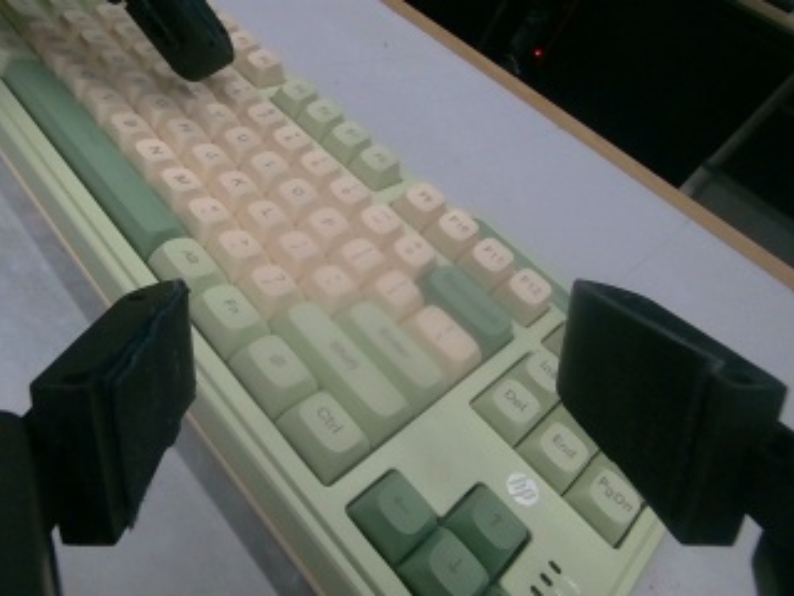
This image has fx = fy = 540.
the Ctrl key at 321,430 width ... 0.021 m
camera range to the Ctrl key at 321,430 ... 0.148 m
more remote of the green space bar at 127,199 and the keyboard at 425,478 ... the green space bar
